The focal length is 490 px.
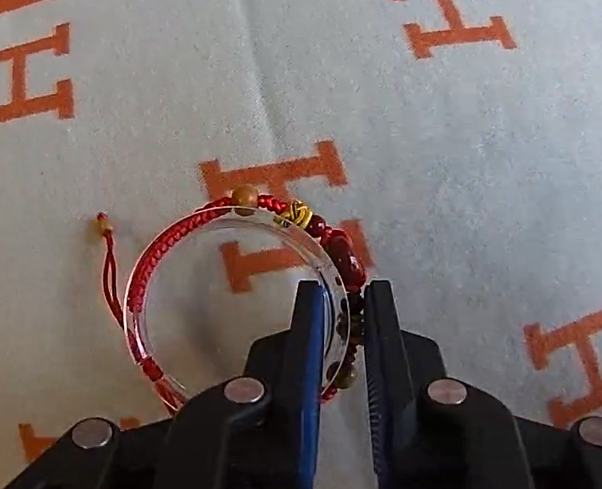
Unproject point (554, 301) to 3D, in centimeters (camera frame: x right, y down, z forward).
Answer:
(8.8, 2.2, 15.5)

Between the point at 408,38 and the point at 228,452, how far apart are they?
15.7cm

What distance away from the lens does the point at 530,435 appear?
0.237 feet

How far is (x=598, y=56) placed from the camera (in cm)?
17.5

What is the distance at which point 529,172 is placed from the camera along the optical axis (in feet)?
0.534

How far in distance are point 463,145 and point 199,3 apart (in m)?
0.113

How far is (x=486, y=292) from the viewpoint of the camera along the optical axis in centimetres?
15.4

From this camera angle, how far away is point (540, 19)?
6.95 inches

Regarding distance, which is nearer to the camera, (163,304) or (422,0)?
(163,304)

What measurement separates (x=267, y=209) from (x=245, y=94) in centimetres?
5.3

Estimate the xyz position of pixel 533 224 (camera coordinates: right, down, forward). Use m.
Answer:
(0.082, -0.005, 0.159)

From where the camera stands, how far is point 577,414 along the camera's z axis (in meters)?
0.148

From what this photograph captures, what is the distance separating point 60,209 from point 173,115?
0.168ft

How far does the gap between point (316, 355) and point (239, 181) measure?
0.254ft

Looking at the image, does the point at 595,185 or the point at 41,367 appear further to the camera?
the point at 595,185

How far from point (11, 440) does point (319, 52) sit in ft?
0.580

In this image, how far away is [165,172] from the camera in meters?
0.156

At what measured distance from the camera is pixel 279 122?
16.2cm

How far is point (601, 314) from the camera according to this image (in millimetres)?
154

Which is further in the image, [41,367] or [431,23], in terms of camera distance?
[431,23]

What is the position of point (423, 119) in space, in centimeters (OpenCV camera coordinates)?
(4.3, -4.4, 16.4)
